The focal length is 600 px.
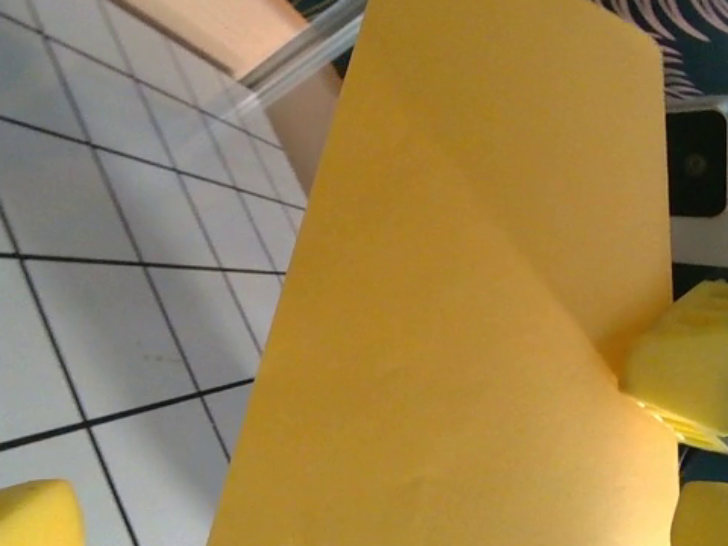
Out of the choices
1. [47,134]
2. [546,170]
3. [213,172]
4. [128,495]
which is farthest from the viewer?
[213,172]

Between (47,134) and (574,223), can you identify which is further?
(47,134)

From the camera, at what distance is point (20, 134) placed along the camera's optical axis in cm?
37.8

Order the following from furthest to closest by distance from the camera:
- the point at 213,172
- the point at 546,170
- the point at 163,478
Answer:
the point at 213,172 > the point at 163,478 > the point at 546,170

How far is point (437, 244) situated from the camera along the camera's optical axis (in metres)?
0.157

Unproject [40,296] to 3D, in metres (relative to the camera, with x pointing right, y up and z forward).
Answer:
(-0.176, -0.013, 0.325)

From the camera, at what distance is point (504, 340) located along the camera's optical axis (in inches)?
6.35

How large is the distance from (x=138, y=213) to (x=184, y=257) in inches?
1.90

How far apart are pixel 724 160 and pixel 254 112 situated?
672 millimetres

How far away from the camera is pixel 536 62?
174mm

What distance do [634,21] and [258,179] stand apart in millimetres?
496

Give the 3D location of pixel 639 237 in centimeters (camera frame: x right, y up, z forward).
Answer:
(8.4, 1.1, 18.2)

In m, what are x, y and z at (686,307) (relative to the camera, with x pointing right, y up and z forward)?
(0.103, -0.011, 0.191)

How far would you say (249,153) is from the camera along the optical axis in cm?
71.3

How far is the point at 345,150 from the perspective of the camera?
15.0 cm

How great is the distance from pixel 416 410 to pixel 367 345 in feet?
0.070

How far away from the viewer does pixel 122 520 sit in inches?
11.62

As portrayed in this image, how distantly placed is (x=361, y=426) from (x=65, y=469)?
0.206 m

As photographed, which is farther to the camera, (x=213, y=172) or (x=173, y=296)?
(x=213, y=172)

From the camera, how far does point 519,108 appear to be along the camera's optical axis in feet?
0.559

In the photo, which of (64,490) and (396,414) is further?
(396,414)

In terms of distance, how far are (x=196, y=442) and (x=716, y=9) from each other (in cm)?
74.1

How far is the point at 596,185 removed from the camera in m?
0.177
